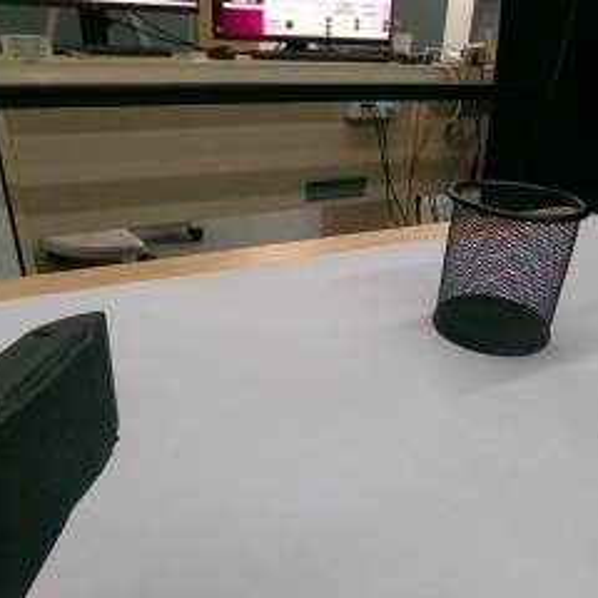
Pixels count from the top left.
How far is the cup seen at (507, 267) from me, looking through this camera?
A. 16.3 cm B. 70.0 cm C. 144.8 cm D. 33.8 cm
D
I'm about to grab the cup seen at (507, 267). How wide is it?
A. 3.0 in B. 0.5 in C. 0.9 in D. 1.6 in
A
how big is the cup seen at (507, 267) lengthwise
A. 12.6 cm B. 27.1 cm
A
